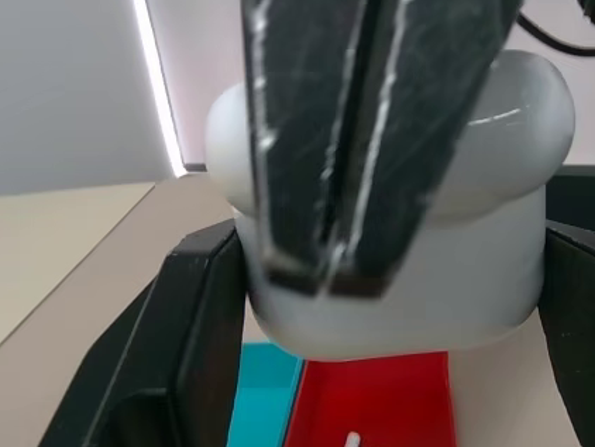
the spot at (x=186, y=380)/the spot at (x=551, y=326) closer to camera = the spot at (x=186, y=380)
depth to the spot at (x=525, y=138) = 68 millimetres
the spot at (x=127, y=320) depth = 70 millimetres
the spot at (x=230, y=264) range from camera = 86 millimetres
